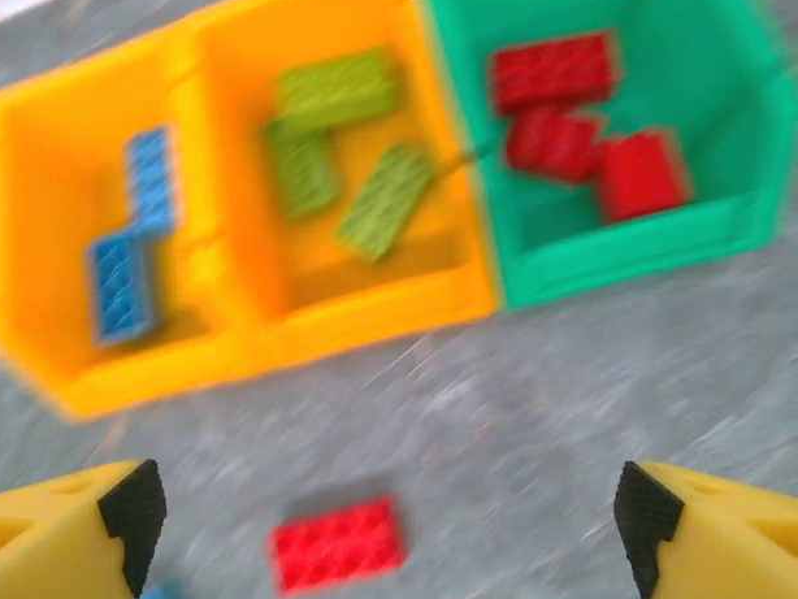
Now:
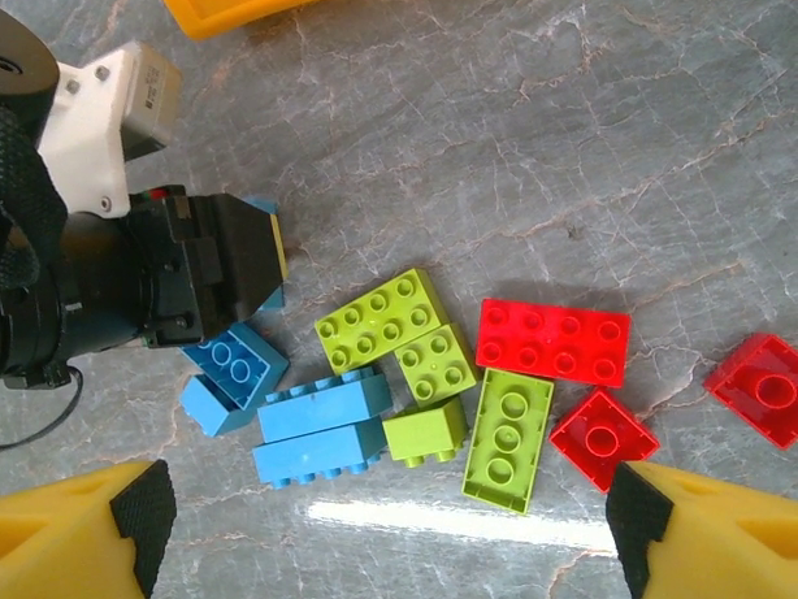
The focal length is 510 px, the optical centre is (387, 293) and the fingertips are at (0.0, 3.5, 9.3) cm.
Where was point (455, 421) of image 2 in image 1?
out of view
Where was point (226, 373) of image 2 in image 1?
out of view
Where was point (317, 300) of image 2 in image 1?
out of view
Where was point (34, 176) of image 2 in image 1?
out of view
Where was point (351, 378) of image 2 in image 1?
out of view
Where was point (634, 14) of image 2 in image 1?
[514, 389]
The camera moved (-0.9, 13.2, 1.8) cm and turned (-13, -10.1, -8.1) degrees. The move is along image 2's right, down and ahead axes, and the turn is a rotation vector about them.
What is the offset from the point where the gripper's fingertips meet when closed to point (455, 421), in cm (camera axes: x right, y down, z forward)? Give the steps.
Same point in image 1: out of view, so can't triangulate
Depth ≈ 24.1 cm
Right of the camera = (x − centre x) × depth / focal length = (455 − 387) × 24.1 / 510 = 3.2 cm
Down from the camera = (y − centre y) × depth / focal length = (421 − 293) × 24.1 / 510 = 6.0 cm
From the fingertips = (right, down, depth) − fingertips = (3.2, 6.0, 24.1) − (0.0, 3.5, 9.3) = (3.2, 2.5, 14.8) cm
Between the fingers? no
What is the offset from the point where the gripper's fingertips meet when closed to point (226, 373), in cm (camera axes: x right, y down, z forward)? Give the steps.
Same point in image 1: out of view, so can't triangulate
Depth ≈ 29.6 cm
Right of the camera = (x − centre x) × depth / focal length = (226 − 387) × 29.6 / 510 = -9.3 cm
Down from the camera = (y − centre y) × depth / focal length = (373 − 293) × 29.6 / 510 = 4.6 cm
From the fingertips = (right, down, depth) − fingertips = (-9.3, 4.6, 29.6) − (0.0, 3.5, 9.3) = (-9.3, 1.1, 20.3) cm
Between the fingers? no
